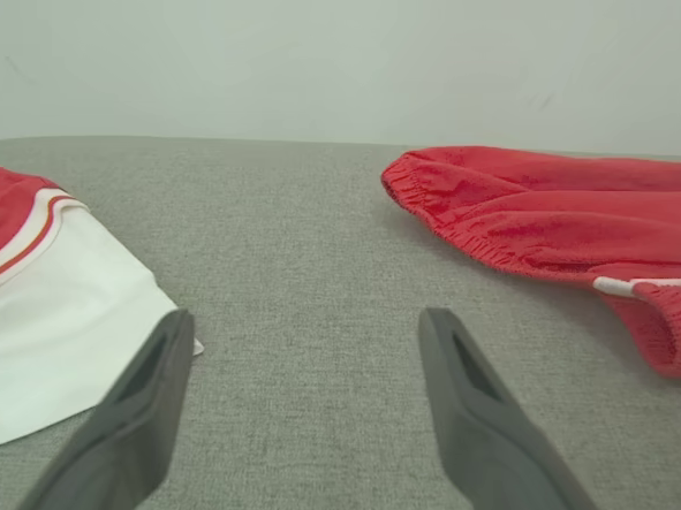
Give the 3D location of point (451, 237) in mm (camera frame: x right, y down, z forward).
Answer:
(60, -9, 313)

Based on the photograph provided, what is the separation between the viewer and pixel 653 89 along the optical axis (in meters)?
0.677

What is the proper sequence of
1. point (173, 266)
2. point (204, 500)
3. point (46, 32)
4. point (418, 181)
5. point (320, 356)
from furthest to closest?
point (46, 32) > point (418, 181) > point (173, 266) > point (320, 356) > point (204, 500)

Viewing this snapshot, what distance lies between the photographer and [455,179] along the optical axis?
33.5 centimetres

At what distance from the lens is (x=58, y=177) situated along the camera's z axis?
0.406 meters

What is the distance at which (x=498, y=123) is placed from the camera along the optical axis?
2.260ft

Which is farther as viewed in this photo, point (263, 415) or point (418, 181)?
point (418, 181)

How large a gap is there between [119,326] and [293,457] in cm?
10.2

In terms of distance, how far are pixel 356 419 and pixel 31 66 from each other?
615 mm

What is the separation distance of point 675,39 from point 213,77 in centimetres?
51.2

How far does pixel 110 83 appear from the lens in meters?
0.646

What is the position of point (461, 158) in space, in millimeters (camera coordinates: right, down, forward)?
(73, -58, 352)

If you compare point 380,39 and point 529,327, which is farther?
point 380,39

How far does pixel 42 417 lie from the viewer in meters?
0.207

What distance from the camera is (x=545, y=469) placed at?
0.238ft

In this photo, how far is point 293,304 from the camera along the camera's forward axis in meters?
0.276

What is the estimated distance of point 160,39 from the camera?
629mm

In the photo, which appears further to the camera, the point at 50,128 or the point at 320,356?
the point at 50,128

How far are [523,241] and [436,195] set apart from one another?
0.186ft

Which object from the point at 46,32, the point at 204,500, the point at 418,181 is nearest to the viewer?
the point at 204,500

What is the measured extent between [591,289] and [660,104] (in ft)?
1.656

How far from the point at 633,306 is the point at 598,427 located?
0.066 meters

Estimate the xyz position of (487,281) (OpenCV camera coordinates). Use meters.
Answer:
(0.078, 0.015, 0.301)
